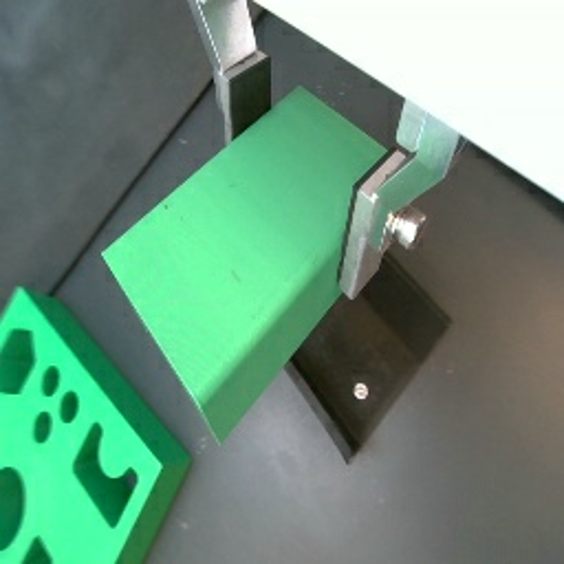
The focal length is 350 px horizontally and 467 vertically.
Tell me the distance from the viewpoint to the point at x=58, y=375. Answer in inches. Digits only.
13.5
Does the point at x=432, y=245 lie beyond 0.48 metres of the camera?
no
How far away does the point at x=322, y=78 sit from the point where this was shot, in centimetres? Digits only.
36.8
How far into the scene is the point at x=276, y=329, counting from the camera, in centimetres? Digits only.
12.0
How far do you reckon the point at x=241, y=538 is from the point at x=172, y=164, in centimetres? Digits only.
30.4
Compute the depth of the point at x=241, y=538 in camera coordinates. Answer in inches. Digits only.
11.7
